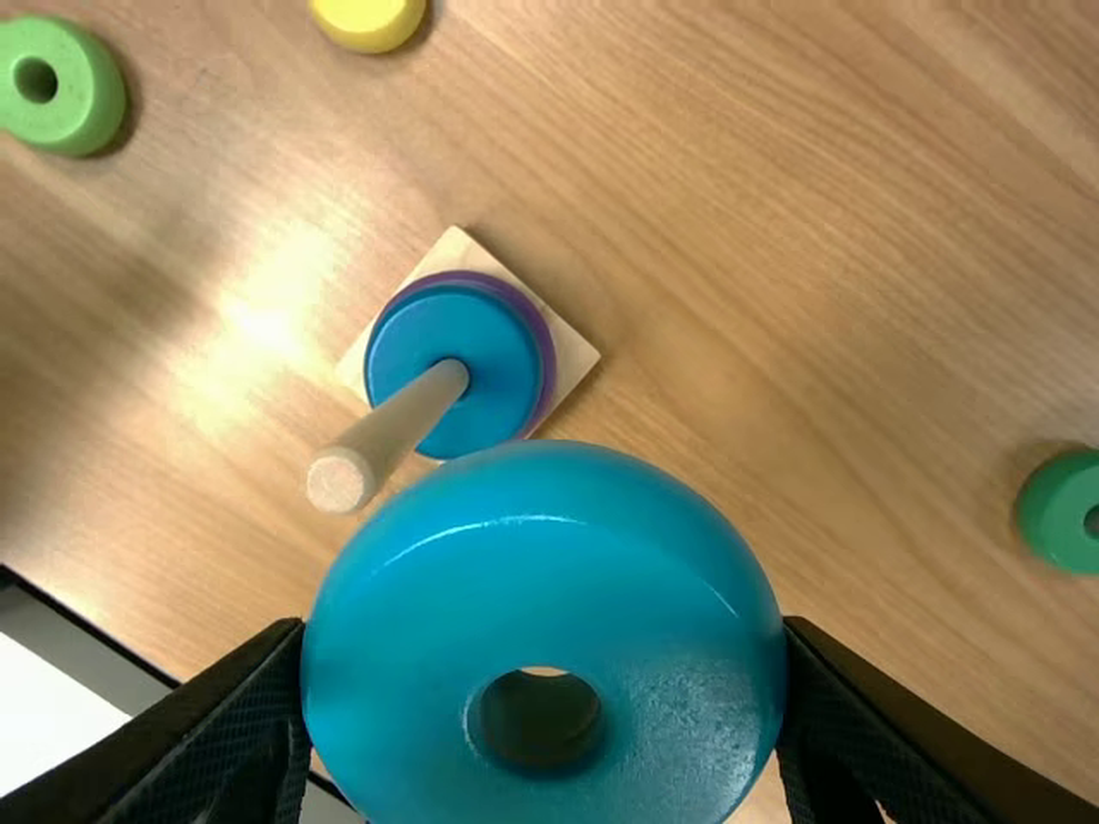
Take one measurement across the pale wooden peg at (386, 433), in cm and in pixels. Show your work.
True size ≈ 1.2 cm
Edges: (368, 414), (406, 453)
Size in the image = √((406 - 368)² + (453 - 414)²) = 54 px
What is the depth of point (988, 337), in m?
0.298
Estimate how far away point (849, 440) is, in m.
0.309
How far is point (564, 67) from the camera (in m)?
0.279
